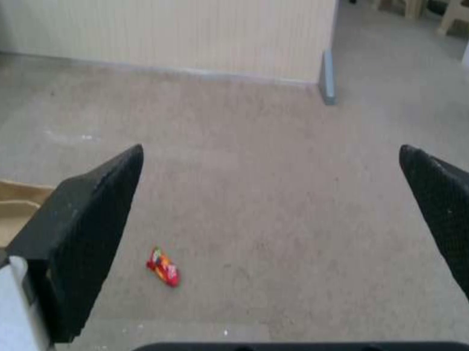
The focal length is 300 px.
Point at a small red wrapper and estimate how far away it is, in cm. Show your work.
Position in the image: (163, 266)
Endpoints: (150, 255), (179, 282)
Apparent size = √((179 − 150)² + (282 − 255)²) = 40 px
Real size ≈ 6.7 cm
Depth = focal length × real size ÷ apparent size = 300 × 6.7 ÷ 40 = 50.2 cm
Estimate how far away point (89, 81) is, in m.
0.99
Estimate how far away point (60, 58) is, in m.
1.12
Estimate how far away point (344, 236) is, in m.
0.59
